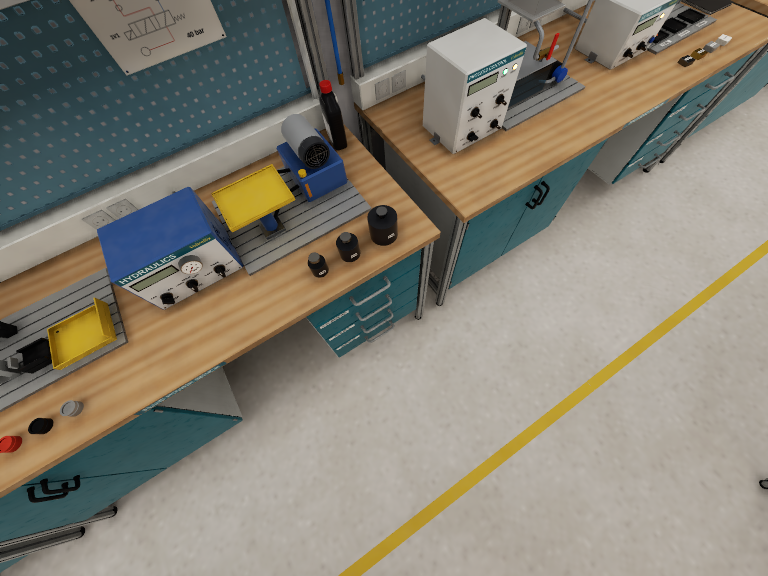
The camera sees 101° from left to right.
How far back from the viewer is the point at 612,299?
1.80m

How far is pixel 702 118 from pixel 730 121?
80.6cm

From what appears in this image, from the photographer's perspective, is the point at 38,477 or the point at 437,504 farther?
the point at 437,504

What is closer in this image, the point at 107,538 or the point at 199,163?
the point at 199,163

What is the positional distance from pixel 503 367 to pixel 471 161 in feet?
3.48

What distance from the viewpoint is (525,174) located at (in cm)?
112.9

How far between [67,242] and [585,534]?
229.5cm

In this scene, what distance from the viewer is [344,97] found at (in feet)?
4.34

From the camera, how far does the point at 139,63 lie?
0.89 metres

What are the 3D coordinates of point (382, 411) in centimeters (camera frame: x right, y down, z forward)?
(-0.8, 62.7, 161.6)

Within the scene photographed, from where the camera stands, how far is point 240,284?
1.01 m

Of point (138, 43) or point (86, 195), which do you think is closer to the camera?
point (138, 43)

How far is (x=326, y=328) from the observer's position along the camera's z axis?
120.0 centimetres

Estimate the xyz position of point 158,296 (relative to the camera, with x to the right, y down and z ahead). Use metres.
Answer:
(-0.655, 0.025, 0.924)

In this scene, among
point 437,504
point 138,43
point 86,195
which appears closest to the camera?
point 138,43

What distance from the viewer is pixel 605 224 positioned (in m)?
2.01

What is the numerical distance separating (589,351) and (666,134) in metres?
1.25

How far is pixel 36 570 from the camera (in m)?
1.42

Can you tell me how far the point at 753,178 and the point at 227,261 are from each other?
10.457 ft

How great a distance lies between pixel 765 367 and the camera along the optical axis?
5.242 feet

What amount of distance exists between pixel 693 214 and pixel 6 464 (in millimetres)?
3285

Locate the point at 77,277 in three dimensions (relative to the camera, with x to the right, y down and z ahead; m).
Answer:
(-1.015, -0.035, 1.054)

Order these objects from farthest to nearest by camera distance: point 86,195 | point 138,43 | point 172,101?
point 86,195 > point 172,101 > point 138,43
